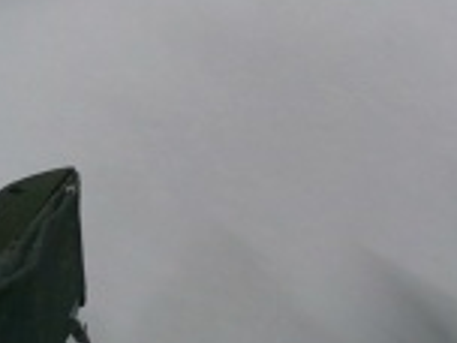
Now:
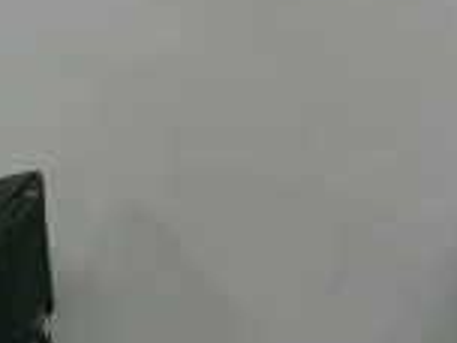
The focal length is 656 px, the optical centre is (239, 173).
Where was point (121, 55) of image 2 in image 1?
[192, 133]
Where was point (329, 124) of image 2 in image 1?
[383, 201]
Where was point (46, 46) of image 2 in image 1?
[124, 124]
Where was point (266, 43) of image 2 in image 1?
[323, 124]
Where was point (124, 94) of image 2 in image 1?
[196, 170]
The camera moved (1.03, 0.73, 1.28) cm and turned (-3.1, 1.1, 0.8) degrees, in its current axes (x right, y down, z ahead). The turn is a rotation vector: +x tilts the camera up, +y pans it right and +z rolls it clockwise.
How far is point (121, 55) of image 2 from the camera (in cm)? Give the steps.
In image 1: (192, 133)
Lens distortion: small
Corrected for the turn = (192, 133) rotated by (3.1, -1.1, -0.8) degrees = (178, 98)
Parallax in x = 178 - 121 = 57 px
Pixels from centre = 178 - 239 = -61 px
Depth = (focal length * move right - pixels from centre * move ahead) / parallax = (656 * 1.03 - (-61) * 1.28) / 57 = (675.68 - (-78.08)) / 57 = 753.76 / 57 = 13.2 cm
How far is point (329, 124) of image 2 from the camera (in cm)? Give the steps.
In image 1: (383, 201)
Lens distortion: small
Corrected for the turn = (383, 201) rotated by (3.1, -1.1, -0.8) degrees = (370, 164)
Parallax in x = 370 - 329 = 41 px
Pixels from centre = 370 - 239 = 131 px
Depth = (focal length * move right - pixels from centre * move ahead) / parallax = (656 * 1.03 - 131 * 1.28) / 41 = (675.68 - 167.68) / 41 = 508 / 41 = 12.4 cm
